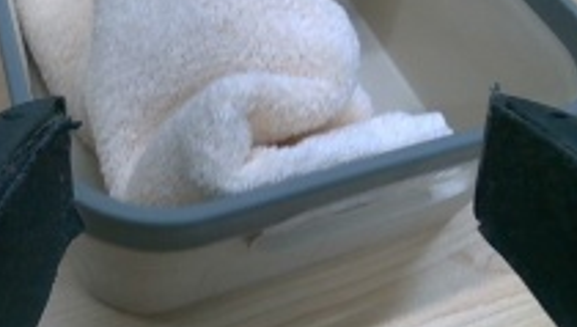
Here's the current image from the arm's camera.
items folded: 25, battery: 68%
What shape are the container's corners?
The container's corners are rounded.
Tell me by how much the point at (559, 20) is farther from the camera than the point at (207, 53). (in mm) Number only.
56
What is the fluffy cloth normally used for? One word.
Drying
Does the gap between the lens and the towel at (210, 17) exceed 400 mm? (yes/no)
no
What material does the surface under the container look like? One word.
Wood
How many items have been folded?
25 items have been folded.
